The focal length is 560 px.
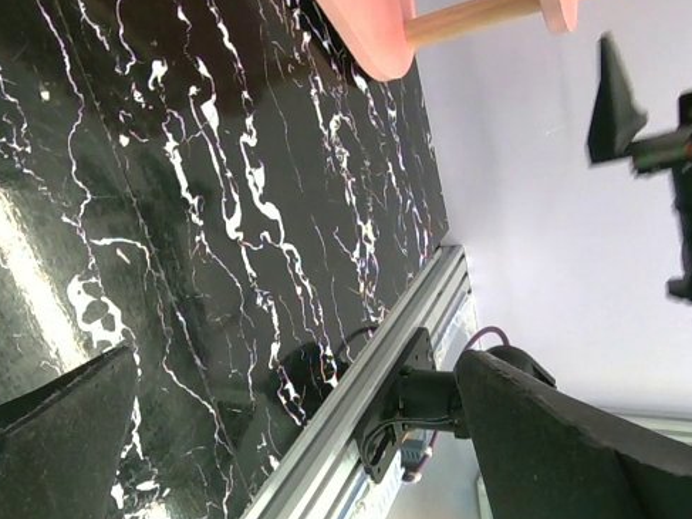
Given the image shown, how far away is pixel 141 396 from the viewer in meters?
0.301

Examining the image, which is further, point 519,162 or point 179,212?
point 519,162

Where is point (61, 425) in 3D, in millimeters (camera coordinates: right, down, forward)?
(-51, 30, 95)

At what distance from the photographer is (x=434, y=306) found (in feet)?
2.365

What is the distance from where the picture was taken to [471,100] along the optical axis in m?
0.737

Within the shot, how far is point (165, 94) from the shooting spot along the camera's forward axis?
33.5 centimetres

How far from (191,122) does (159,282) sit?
0.350 ft

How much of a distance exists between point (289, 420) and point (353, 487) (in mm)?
125

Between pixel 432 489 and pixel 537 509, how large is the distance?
2.090 ft

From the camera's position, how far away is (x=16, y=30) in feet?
0.832

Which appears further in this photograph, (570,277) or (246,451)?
(570,277)

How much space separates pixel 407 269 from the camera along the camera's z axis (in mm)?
657

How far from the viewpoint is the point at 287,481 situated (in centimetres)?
42.0

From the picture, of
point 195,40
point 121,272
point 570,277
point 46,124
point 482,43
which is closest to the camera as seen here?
point 46,124

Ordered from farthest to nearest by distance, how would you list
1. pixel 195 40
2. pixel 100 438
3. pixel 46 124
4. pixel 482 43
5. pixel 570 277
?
pixel 570 277 > pixel 482 43 > pixel 195 40 > pixel 46 124 > pixel 100 438

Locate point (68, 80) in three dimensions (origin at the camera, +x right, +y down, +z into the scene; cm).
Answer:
(-14.2, -9.2, 27.7)

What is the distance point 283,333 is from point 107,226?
176mm

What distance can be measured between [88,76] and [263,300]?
0.191m

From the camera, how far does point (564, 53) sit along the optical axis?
26.64 inches

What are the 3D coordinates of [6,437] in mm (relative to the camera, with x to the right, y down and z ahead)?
(-52, 27, 79)

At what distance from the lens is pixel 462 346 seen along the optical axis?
0.816 meters

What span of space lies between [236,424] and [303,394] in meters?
0.086
